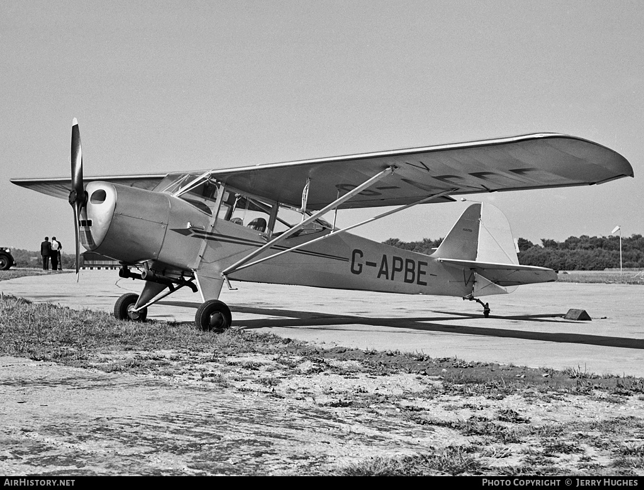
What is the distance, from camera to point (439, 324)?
437 inches

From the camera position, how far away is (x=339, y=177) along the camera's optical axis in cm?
987

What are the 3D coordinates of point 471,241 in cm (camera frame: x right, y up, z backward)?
(308, 8, -1331)

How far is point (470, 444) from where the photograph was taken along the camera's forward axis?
3.31m

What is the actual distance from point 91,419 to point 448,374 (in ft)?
10.2

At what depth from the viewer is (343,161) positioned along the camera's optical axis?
8977 mm

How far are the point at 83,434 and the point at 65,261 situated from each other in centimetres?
6656

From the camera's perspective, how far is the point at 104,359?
608 centimetres

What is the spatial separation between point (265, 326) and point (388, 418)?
6316 mm

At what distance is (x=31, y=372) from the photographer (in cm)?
525

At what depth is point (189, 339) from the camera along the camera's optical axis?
7777 millimetres

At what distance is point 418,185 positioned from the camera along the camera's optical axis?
9.94m

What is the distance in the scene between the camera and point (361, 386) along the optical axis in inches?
198

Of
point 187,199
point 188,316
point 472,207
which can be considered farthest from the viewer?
point 472,207

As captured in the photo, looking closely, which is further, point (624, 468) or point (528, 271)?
point (528, 271)

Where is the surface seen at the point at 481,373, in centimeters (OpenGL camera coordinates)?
(141, -114, -572)

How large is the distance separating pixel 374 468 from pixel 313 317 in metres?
9.28

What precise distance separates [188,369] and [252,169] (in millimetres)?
4483

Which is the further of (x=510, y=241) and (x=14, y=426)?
(x=510, y=241)

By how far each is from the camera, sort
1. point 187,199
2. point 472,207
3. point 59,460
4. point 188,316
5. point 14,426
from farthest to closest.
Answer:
point 472,207, point 188,316, point 187,199, point 14,426, point 59,460

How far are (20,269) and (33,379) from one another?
33.9m

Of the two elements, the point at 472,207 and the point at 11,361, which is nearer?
the point at 11,361

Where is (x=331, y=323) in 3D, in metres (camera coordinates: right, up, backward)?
(0.17, -1.34, -11.02)
